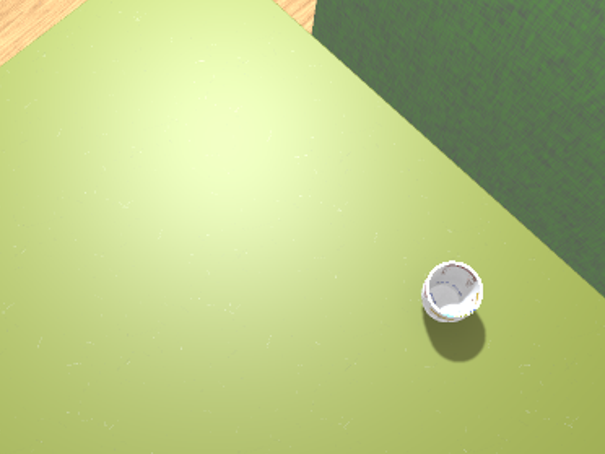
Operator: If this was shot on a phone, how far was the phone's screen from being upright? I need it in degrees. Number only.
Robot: 72
